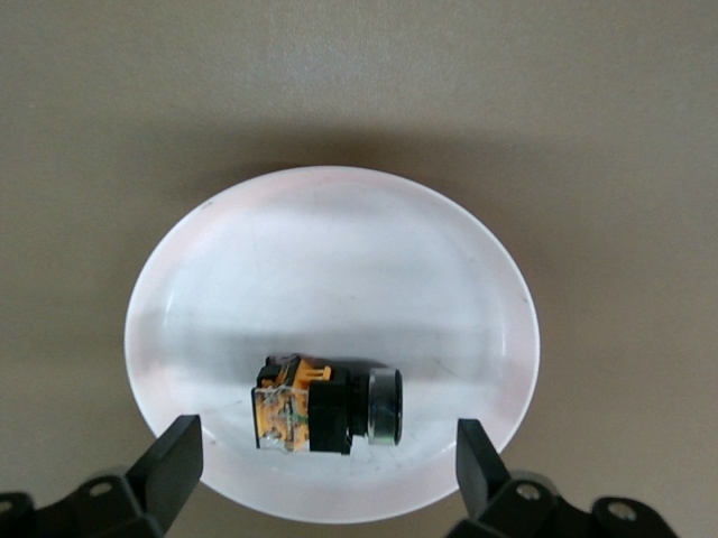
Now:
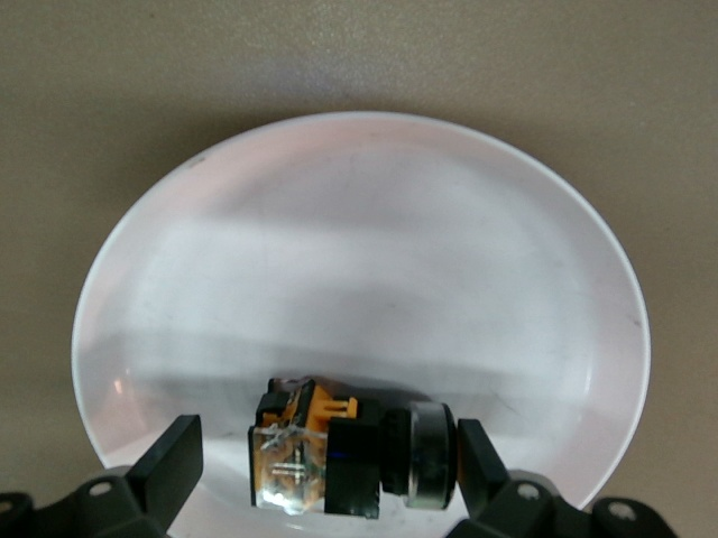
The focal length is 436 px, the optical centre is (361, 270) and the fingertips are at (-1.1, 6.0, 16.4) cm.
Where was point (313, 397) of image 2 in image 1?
[298, 367]
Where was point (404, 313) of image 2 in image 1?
[362, 302]
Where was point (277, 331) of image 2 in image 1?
[270, 319]
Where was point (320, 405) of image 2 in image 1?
[303, 372]
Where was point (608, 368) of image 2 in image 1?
[515, 333]
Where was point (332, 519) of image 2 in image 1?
[316, 455]
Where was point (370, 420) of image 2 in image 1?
[338, 380]
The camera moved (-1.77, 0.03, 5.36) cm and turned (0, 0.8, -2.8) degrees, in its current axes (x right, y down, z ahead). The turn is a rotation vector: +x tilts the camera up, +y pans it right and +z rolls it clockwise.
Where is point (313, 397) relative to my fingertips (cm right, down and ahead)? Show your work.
Same point in image 1: (298, 367)
Lens distortion: small
With the camera's turn undone = (298, 367) rotated by (0, -0.8, 2.8) degrees = (287, 364)
Disparity in y = 364 - 397 = -33 px
Pixels from centre = 364 - 270 = 94 px
Depth = (focal length * move down - pixels from centre * move ahead) / disparity = (436 * 0.03 - 94 * 5.36) / (-33) = (13.08 - 503.84) / (-33) = -490.76 / (-33) = 14.9 cm
Right of the camera = (x - centre x) * depth / focal length = (313 - 361) * 14.9 / 436 = -1.6 cm
Down from the camera = (y - centre y) * depth / focal length = (397 - 270) * 14.9 / 436 = 4.3 cm
From the fingertips = (right, down, depth) - fingertips = (-1.6, 4.3, 14.9) - (-1.1, 6.0, 16.4) = (-0.5, -1.7, -1.5) cm
Between the fingers? maybe
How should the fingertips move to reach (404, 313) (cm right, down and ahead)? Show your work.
Same point in image 1: (362, 302)
Lens distortion: small
With the camera's turn undone = (362, 302) rotated by (0, -0.8, 2.8) degrees = (354, 302)
Disparity in x = 354 - 404 = -50 px
Pixels from centre = 354 - 361 = -7 px
Depth = (focal length * move right - pixels from centre * move ahead) / disparity = (436 * (-1.77) - (-7) * 5.36) / (-50) = (-771.72 - (-37.52)) / (-50) = -734.2 / (-50) = 14.7 cm
Right of the camera = (x - centre x) * depth / focal length = (404 - 361) * 14.7 / 436 = 1.4 cm
Down from the camera = (y - centre y) * depth / focal length = (313 - 270) * 14.7 / 436 = 1.4 cm
From the fingertips = (right, down, depth) - fingertips = (1.4, 1.4, 14.7) - (-1.1, 6.0, 16.4) = (2.5, -4.6, -1.7) cm
Between the fingers? no
